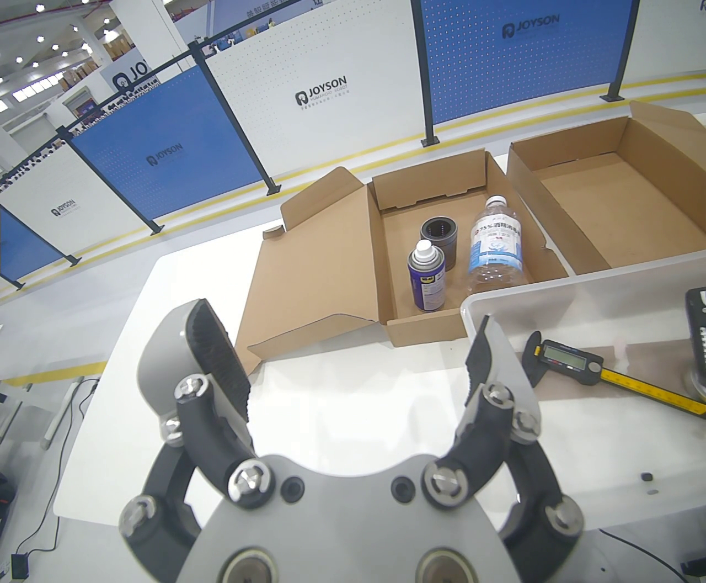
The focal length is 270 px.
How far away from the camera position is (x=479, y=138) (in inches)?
80.65

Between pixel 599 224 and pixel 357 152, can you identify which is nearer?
pixel 599 224

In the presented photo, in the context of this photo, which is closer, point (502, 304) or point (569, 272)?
point (502, 304)

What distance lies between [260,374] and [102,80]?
418.4 centimetres

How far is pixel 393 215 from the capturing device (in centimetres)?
52.0

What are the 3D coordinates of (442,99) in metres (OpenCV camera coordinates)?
(0.744, -1.617, 2.019)

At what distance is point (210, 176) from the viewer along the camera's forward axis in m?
2.499

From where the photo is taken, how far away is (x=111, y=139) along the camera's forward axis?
2.168 metres

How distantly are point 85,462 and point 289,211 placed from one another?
0.591 m

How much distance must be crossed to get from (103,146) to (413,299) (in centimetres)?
326.4

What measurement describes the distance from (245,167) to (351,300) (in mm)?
2623

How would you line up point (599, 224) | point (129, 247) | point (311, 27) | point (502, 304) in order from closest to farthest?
point (502, 304) → point (599, 224) → point (311, 27) → point (129, 247)

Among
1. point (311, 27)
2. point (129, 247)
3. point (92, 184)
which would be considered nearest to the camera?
point (311, 27)

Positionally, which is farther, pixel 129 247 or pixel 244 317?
pixel 129 247

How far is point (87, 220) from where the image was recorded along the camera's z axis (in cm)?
285.9

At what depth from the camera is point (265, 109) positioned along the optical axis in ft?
6.724

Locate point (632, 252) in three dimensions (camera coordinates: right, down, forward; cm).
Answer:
(39.4, -7.1, 33.9)

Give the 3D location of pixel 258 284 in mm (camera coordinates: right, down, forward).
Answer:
(-175, -37, 516)

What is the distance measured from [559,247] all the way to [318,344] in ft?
1.262

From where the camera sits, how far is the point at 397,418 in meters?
0.317

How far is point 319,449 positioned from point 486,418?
0.975 feet

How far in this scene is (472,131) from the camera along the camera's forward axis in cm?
212.6

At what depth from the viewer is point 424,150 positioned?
2163 mm
